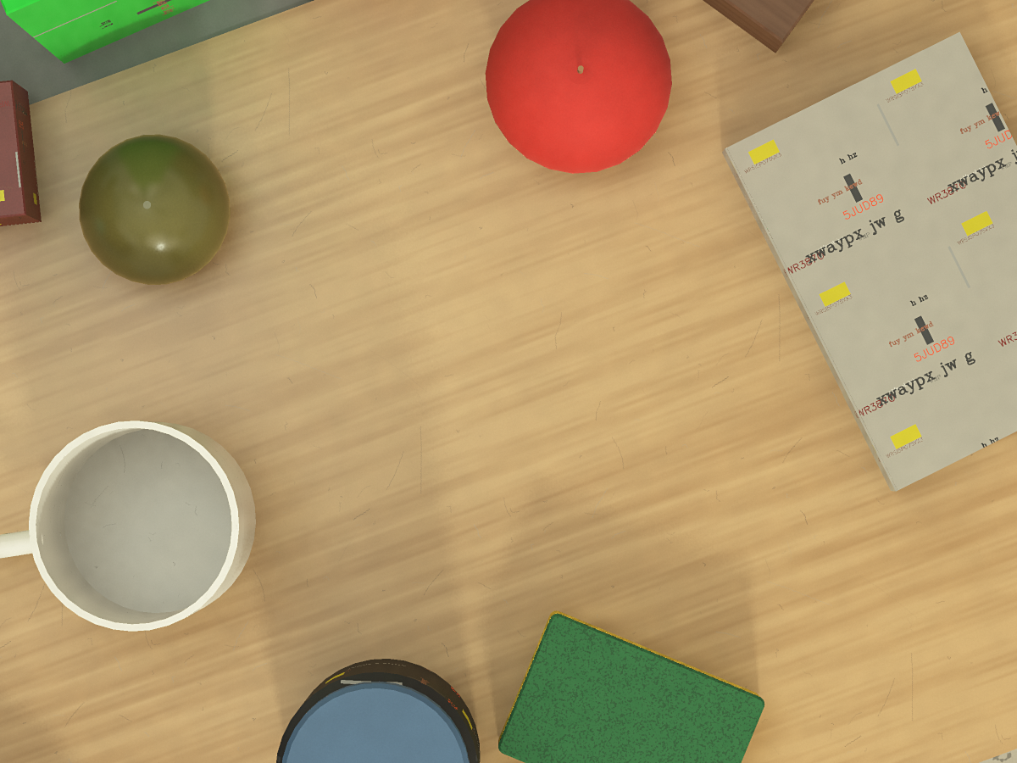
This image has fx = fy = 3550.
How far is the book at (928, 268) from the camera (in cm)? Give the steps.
Actual span ≈ 17.1 cm
Opposite edges: (840, 91), (1011, 433)
Apparent span = sqrt((1011 - 840)^2 + (433 - 91)^2) = 382 px
Depth = focal length * actual span / apparent span = 3550 * 17.1 / 382 = 158.9 cm
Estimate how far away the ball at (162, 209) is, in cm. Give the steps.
Actual span ≈ 6.6 cm
Opposite edges: (79, 209), (229, 209)
Apparent span = 229 - 79 = 150 px
Depth = focal length * actual span / apparent span = 3550 * 6.6 / 150 = 156.2 cm
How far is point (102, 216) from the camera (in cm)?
155.0
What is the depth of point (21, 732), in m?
1.606
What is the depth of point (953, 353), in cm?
158.7
